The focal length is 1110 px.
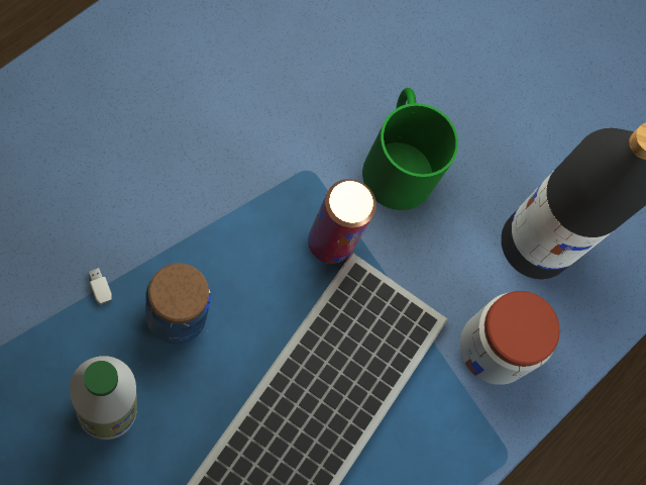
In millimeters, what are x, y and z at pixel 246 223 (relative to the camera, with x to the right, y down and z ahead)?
(-86, -21, 1245)

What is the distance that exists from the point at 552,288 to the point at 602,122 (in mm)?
228

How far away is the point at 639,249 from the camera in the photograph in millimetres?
1312

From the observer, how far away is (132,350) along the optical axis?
3.877 ft

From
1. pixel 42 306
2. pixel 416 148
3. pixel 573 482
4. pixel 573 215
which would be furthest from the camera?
pixel 573 482

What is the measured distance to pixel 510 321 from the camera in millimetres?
1151

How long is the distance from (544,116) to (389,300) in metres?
0.32

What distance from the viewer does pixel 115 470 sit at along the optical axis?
1.14m

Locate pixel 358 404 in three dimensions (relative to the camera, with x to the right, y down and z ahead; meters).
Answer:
(0.038, 0.173, 1.185)

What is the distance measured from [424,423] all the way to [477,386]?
0.08 m

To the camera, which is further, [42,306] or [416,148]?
[416,148]

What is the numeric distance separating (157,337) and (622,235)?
0.56m

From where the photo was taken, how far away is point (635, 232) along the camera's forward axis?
4.324ft

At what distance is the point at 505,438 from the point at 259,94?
0.48 metres

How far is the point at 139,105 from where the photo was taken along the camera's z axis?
1.27m

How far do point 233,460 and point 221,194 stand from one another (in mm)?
300

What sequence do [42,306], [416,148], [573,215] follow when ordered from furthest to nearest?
[416,148], [42,306], [573,215]

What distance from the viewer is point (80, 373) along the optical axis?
1.03 meters

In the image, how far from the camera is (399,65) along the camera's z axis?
4.393ft

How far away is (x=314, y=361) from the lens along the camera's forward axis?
1.19 metres

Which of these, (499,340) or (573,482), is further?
(573,482)

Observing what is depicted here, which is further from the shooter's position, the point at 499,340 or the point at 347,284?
the point at 347,284

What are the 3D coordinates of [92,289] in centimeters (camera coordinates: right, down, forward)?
(-24.7, 5.0, 118.7)
